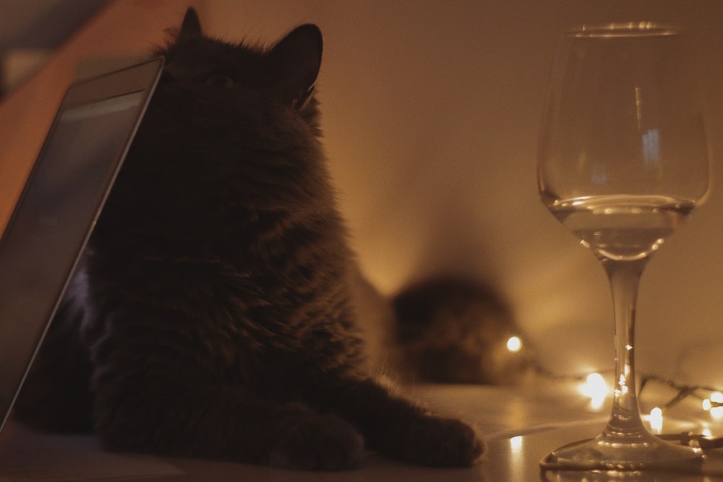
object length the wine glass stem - 8.4 cm
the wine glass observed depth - 56.7 cm
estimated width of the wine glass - 7.5 cm
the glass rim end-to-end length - 5.4 cm
